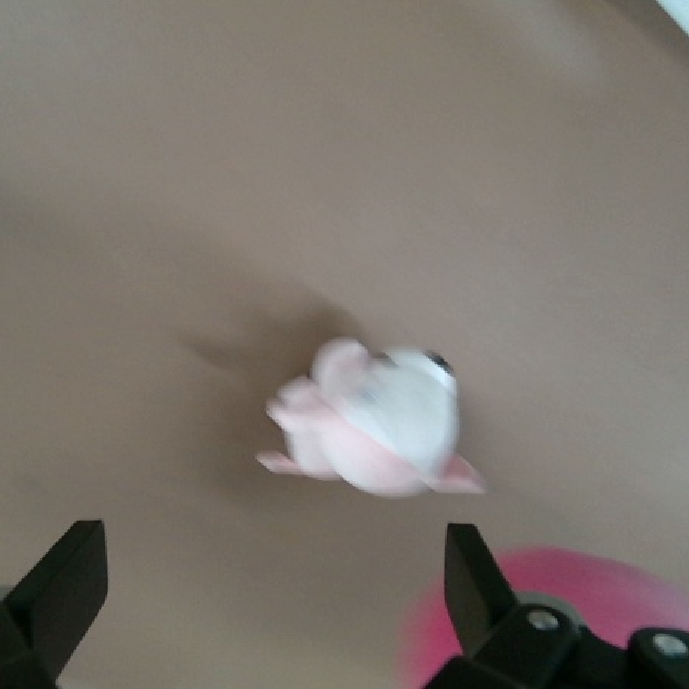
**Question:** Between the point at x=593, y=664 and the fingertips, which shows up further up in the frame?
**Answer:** The fingertips.

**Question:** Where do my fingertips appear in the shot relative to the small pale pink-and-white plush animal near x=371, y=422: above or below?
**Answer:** Below.

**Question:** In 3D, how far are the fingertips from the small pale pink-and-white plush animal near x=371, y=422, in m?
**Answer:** Approximately 0.231 m.

